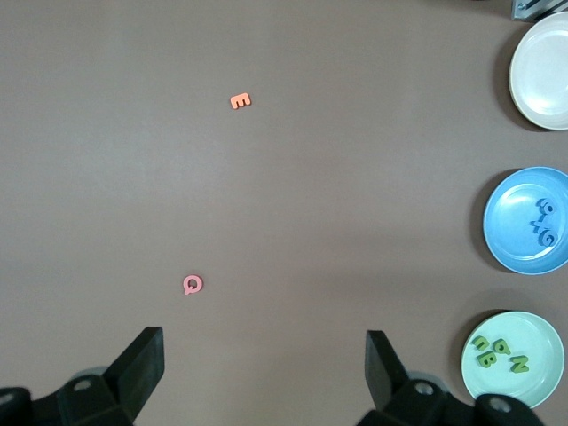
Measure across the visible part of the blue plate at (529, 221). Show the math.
True size ≈ 19.5 cm
Edges: (525, 168), (525, 273)
Size in pixels = 273 - 168 = 105 px
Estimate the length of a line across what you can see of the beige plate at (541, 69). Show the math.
True size ≈ 17.8 cm
Edges: (538, 22), (538, 126)
Size in pixels = 126 - 22 = 104 px
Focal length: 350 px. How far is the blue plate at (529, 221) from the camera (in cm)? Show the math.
Depth = focal length * true size / size in pixels = 350 * 19.5 / 105 = 65.0 cm
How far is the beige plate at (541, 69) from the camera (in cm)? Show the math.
Depth = focal length * true size / size in pixels = 350 * 17.8 / 104 = 59.9 cm
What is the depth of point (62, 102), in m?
0.583
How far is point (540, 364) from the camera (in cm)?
66.1
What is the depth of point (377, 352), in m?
0.130
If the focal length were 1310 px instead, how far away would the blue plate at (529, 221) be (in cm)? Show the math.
Depth = focal length * true size / size in pixels = 1310 * 19.5 / 105 = 243.3 cm
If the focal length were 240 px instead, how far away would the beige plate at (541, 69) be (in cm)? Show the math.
Depth = focal length * true size / size in pixels = 240 * 17.8 / 104 = 41.1 cm
